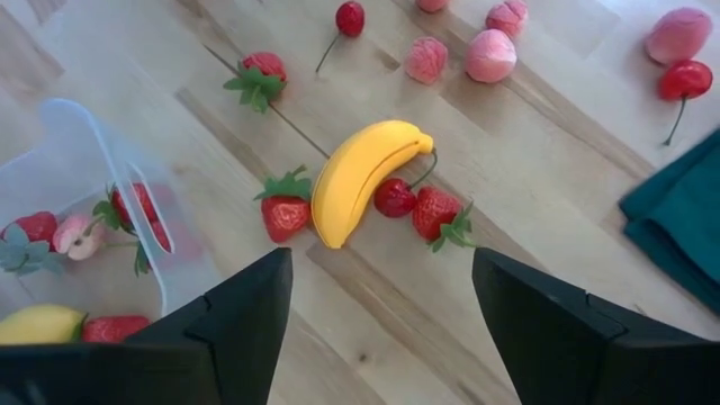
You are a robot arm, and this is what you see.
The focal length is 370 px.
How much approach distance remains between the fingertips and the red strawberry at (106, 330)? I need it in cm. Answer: Looks like 7.8 centimeters.
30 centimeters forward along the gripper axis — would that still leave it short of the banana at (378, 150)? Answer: no
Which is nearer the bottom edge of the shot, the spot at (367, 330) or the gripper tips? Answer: The spot at (367, 330) is closer to the bottom edge than the gripper tips.
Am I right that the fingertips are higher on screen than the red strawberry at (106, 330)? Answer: Yes.
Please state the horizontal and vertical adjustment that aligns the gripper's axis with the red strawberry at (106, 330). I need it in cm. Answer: Move 16.1 centimeters to the left and 9.1 centimeters down.
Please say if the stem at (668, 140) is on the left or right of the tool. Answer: Right!
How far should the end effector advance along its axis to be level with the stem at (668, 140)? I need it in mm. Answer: Approx. 143 millimeters.
